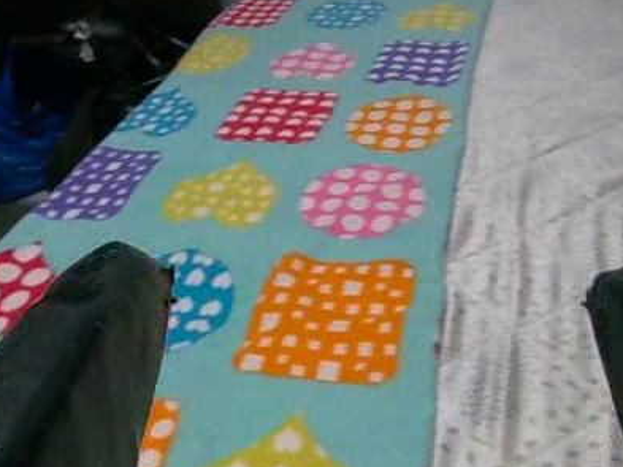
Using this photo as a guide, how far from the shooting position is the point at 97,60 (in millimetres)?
1153

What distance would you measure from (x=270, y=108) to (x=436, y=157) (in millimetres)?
239

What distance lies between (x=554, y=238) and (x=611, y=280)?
51.1 cm

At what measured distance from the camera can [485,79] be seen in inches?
32.87

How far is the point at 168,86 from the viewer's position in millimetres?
908

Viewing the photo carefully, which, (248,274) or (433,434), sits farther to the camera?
(248,274)

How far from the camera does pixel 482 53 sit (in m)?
0.90

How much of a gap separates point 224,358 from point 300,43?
603 millimetres

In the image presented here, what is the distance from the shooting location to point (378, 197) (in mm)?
650

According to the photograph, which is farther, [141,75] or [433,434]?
[141,75]

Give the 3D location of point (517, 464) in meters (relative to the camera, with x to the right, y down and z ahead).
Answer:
(0.134, 0.150, 0.408)

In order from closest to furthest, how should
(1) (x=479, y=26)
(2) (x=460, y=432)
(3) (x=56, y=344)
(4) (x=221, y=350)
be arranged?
(3) (x=56, y=344)
(2) (x=460, y=432)
(4) (x=221, y=350)
(1) (x=479, y=26)

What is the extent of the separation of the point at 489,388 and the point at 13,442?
0.44 m

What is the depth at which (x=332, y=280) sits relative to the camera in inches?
22.05

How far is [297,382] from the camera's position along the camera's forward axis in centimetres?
47.8

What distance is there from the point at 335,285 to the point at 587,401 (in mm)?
220

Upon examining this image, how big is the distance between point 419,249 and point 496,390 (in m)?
0.16

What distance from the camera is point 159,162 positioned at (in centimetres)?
75.3

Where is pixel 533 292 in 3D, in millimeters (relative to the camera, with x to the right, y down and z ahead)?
(185, 49, 528)

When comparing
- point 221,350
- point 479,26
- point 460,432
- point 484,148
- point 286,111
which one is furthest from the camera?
point 479,26

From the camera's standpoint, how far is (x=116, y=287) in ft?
0.28

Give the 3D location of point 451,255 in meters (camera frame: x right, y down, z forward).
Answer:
(0.126, 0.020, 0.574)
